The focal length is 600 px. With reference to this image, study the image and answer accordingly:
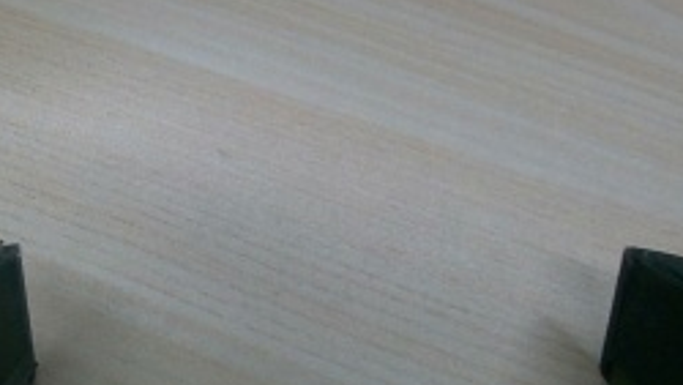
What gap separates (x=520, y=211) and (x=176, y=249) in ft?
0.212

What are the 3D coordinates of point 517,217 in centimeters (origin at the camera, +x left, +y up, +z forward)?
(-3.3, -0.5, 11.6)

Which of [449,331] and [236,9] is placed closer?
[449,331]

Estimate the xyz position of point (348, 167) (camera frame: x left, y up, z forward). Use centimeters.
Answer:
(-0.1, 0.5, 11.7)

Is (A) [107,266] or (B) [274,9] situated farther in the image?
(B) [274,9]

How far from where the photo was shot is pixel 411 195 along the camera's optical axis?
11.6 centimetres

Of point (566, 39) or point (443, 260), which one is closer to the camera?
point (443, 260)

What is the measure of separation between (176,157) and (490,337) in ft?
0.218

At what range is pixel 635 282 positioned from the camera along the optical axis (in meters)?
0.084

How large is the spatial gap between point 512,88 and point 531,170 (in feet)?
0.067

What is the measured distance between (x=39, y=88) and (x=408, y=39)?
8.0cm

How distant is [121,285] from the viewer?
3.92 inches

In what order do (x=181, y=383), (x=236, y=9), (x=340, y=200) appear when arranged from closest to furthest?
(x=181, y=383) < (x=340, y=200) < (x=236, y=9)

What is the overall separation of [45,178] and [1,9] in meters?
0.049

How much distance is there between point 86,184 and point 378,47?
0.069m

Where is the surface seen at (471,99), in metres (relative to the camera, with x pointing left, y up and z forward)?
(-0.026, 0.019, 0.129)

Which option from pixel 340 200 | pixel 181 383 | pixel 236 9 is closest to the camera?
pixel 181 383

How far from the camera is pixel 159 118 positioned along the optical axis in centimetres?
11.8

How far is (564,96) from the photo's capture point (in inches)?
5.22

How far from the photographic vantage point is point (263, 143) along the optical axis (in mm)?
118

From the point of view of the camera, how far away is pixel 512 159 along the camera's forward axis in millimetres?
123

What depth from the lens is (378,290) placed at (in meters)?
0.105

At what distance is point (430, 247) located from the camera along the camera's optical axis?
111 mm
